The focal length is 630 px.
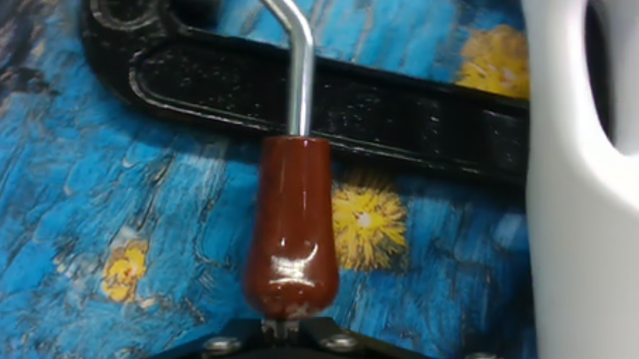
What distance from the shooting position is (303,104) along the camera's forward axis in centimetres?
27.6

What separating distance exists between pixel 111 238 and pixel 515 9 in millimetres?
246

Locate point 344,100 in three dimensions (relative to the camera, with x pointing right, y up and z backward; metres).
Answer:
(0.012, 0.038, -0.307)

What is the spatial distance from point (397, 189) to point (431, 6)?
4.10 inches

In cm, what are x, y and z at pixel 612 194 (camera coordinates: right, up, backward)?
(11.0, -0.6, -24.5)

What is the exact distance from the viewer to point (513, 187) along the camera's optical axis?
32.2 cm

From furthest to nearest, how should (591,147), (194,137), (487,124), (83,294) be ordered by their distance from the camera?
1. (487,124)
2. (194,137)
3. (83,294)
4. (591,147)

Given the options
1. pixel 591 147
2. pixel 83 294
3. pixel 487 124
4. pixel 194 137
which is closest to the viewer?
pixel 591 147

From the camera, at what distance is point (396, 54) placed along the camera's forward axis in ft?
1.093

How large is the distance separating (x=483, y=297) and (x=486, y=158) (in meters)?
0.068

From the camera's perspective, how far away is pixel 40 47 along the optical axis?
0.293m

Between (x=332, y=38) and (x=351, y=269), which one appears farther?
(x=332, y=38)

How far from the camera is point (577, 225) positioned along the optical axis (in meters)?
0.252

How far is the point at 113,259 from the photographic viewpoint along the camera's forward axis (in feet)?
0.926

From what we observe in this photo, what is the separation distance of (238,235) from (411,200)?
0.087m

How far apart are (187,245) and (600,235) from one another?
172 millimetres

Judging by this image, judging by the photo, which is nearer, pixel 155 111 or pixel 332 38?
pixel 155 111

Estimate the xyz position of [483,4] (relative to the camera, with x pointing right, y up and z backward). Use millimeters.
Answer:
(90, 96, -350)

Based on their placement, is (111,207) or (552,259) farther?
(111,207)

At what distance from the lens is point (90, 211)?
0.931 ft

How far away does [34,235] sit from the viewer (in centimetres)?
27.7

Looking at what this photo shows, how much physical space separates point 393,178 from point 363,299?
6.1cm

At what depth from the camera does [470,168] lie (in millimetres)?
316
